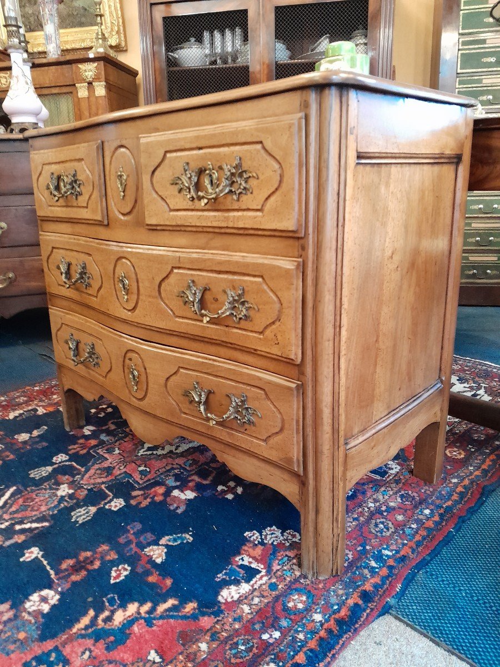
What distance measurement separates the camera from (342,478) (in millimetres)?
1022

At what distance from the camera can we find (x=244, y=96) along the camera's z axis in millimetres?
907

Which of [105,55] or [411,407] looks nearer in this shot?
[411,407]

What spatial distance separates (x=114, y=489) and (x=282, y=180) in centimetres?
100

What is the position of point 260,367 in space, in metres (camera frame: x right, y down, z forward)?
(0.02, 0.07, 1.04)

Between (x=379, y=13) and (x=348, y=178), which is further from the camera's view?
(x=379, y=13)

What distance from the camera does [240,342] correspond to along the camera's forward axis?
1.05 metres

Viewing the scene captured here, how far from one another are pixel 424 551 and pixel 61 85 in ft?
11.2

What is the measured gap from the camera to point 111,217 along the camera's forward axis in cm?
130

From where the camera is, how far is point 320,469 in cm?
100

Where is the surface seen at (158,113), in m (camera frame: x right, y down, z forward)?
(-0.19, -0.46, 1.08)

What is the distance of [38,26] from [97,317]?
3293 millimetres

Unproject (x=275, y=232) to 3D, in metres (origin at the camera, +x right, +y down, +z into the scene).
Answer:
(0.05, -0.18, 0.92)

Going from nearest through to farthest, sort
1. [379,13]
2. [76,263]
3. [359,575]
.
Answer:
[359,575], [76,263], [379,13]

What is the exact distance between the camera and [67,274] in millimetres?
1517

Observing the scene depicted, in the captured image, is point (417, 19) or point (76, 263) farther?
point (417, 19)

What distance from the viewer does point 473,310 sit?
10.3ft

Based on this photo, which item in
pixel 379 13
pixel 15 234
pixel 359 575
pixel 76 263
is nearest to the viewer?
pixel 359 575

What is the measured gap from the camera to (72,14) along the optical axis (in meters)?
3.65

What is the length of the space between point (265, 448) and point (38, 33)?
3.88 m

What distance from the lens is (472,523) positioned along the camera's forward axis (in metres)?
1.24

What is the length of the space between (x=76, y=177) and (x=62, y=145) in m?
0.14

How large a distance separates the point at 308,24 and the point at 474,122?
2.54 m
